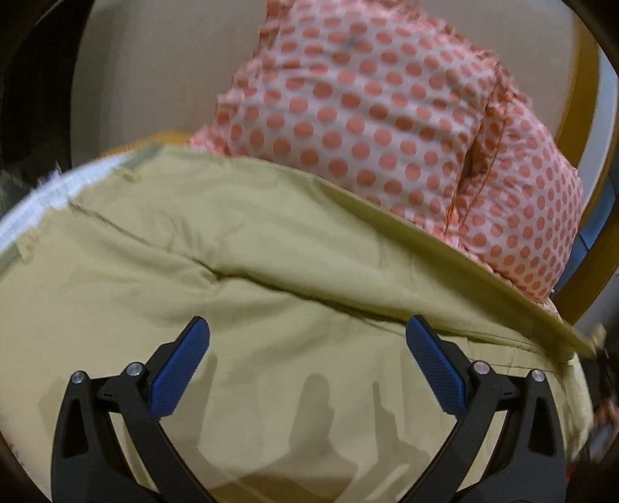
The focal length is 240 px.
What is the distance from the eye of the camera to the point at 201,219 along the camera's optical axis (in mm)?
200

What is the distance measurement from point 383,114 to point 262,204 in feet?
0.745

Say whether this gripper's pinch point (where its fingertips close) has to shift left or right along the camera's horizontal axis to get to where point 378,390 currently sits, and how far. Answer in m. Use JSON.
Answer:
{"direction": "right", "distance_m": 0.049}

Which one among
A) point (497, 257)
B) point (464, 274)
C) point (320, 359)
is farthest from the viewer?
point (497, 257)

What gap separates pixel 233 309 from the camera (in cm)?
15.3

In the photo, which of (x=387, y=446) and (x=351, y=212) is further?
(x=351, y=212)

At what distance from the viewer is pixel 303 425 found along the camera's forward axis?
0.115 metres

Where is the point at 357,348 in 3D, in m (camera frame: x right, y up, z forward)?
(0.036, -0.071, 0.166)

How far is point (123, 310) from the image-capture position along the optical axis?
119mm

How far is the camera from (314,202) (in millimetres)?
307

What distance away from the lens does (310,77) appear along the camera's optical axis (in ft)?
0.949

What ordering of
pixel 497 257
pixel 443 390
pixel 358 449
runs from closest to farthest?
pixel 443 390 → pixel 358 449 → pixel 497 257

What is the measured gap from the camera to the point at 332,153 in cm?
32.9

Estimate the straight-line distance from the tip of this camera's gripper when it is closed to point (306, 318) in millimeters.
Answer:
43

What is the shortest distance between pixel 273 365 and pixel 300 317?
0.043 m

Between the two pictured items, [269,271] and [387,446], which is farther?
[269,271]

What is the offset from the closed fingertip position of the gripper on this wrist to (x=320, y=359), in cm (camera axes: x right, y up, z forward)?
(0.8, -3.8, 2.2)

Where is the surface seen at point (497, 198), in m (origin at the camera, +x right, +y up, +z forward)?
(0.372, 0.108, 0.352)

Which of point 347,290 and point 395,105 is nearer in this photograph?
point 347,290

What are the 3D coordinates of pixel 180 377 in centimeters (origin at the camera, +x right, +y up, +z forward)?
(-5.0, -4.8, 7.4)

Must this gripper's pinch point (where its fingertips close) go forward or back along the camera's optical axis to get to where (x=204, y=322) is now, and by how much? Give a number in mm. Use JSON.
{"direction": "back", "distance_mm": 26}

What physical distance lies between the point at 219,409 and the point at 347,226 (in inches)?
9.72

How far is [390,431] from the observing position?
0.397 ft

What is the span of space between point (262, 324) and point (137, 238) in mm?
124

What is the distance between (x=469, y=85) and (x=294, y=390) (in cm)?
50.5

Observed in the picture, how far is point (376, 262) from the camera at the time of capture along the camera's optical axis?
0.263m

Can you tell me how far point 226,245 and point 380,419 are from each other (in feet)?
0.567
